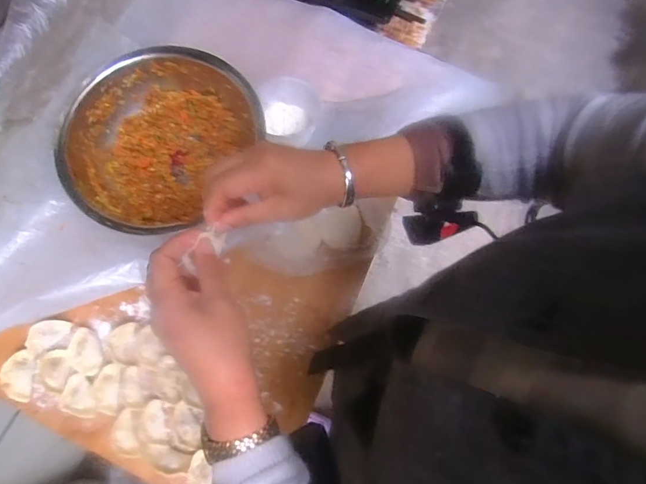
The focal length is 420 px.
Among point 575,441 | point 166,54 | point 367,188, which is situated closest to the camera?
point 575,441

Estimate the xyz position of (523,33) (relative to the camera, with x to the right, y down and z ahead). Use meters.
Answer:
(0.854, -0.908, 1.877)

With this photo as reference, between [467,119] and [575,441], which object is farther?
[467,119]

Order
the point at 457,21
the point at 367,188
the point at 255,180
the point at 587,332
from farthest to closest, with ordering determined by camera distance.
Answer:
the point at 457,21 → the point at 367,188 → the point at 255,180 → the point at 587,332

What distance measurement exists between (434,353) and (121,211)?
18.02 inches

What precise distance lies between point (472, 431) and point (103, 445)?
501mm

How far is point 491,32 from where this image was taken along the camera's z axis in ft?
6.11

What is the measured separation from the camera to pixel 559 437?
20.2 centimetres

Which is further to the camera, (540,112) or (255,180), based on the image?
(540,112)

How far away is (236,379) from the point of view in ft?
1.02

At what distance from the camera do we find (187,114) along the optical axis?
0.64 metres

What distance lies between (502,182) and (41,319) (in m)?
0.57

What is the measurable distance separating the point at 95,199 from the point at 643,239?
1.852ft

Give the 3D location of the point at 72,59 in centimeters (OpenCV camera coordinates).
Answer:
(-35.1, -25.5, 53.8)

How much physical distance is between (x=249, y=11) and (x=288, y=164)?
1.727 ft

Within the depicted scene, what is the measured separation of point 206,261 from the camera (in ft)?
1.12

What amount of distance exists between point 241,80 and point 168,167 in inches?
6.90

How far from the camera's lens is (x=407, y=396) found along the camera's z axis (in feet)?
0.94

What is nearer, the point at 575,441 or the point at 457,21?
the point at 575,441

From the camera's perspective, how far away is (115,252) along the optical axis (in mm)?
563

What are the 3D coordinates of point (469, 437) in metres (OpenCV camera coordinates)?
(0.072, 0.098, 0.233)

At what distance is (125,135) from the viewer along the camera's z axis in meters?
0.62

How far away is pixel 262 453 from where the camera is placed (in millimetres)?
303
